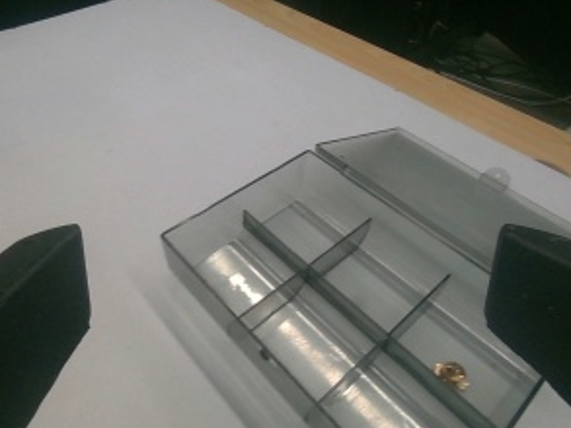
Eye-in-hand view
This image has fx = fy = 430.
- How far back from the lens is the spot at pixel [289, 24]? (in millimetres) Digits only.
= 578
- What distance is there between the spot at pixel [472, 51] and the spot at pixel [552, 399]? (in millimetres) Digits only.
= 2123
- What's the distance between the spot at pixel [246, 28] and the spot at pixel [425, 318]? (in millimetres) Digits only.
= 424
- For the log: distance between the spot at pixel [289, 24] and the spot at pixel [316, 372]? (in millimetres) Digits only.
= 486
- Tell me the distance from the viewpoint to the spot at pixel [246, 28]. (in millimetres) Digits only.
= 534
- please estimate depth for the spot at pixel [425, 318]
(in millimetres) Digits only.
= 264
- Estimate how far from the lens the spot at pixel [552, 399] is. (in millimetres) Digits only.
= 242
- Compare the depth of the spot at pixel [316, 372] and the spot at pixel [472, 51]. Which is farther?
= spot at pixel [472, 51]
